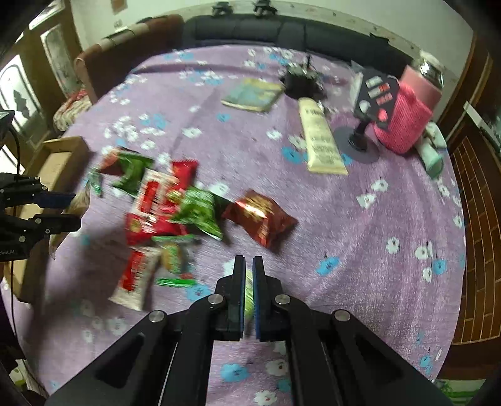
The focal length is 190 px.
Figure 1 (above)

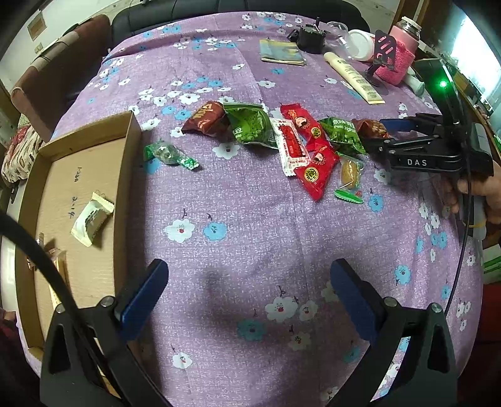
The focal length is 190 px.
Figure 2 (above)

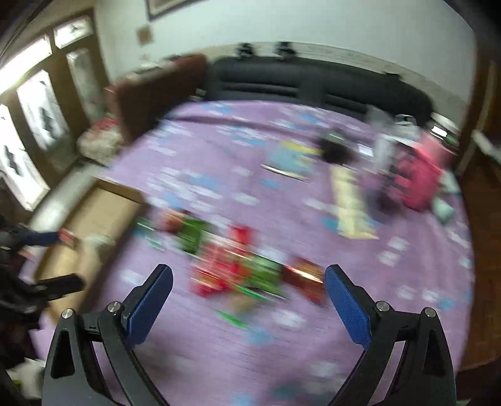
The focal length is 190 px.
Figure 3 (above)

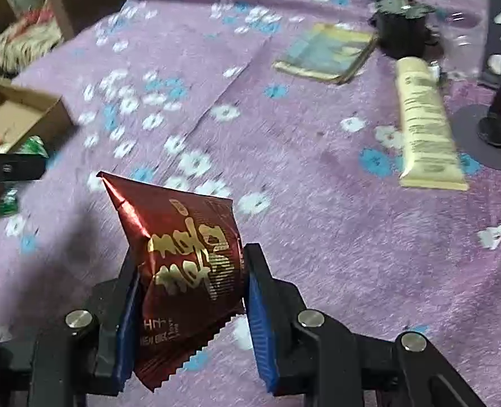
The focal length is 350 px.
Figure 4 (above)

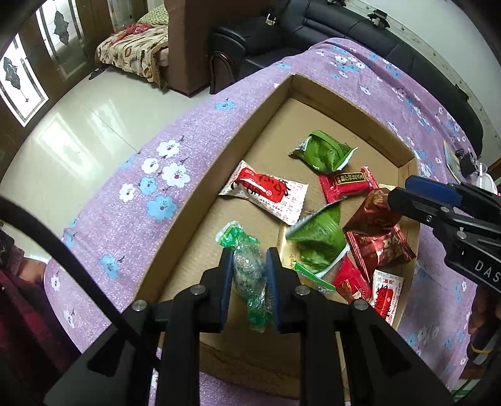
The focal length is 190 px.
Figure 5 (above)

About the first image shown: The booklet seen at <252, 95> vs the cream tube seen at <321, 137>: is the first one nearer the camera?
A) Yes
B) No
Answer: B
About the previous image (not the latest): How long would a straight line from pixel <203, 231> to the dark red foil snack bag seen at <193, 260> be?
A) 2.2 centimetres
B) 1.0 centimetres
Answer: B
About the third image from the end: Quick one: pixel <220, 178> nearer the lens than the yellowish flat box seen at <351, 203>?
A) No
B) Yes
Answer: A
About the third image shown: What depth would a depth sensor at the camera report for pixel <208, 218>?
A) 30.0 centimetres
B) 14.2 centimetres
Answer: A
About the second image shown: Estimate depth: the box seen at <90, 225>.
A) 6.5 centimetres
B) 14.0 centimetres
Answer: B
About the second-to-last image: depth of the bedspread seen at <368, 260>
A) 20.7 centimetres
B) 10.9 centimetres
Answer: A
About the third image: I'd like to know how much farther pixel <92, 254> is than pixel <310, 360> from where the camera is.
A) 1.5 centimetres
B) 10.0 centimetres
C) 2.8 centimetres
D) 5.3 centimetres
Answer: B
